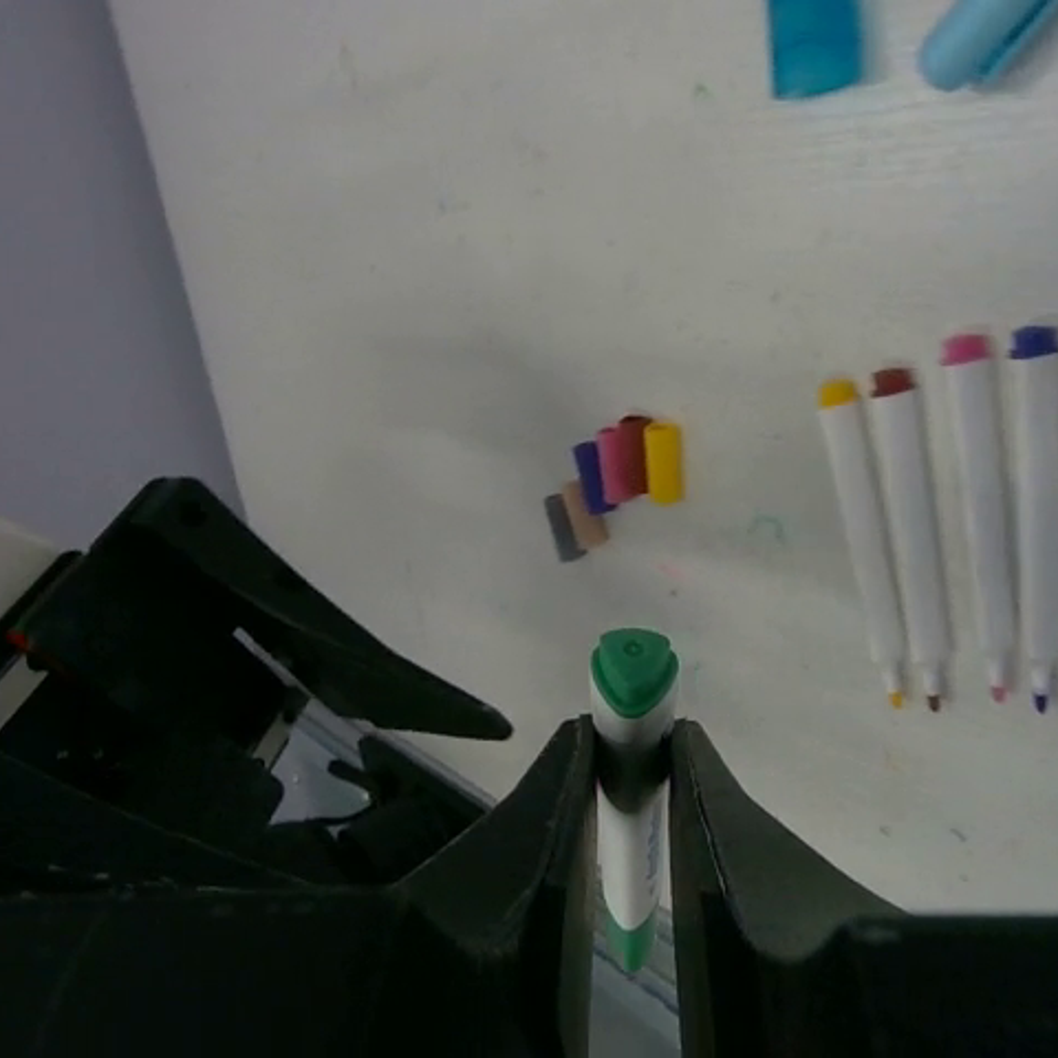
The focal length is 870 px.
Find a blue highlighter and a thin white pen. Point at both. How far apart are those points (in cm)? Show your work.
Blue highlighter: pixel (979, 38), depth ≈ 19.7 cm
Thin white pen: pixel (847, 441), depth ≈ 26.9 cm
Offset across the image ≈ 8.5 cm
Depth offset = 26.9 − 19.7 = 7.2 cm
Total distance = √(offset across the image² + depth offset²) = √(8.5² + 7.2²) = 11.1 cm
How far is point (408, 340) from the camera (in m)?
0.449
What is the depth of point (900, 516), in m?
0.263
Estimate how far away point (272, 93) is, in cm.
46.6
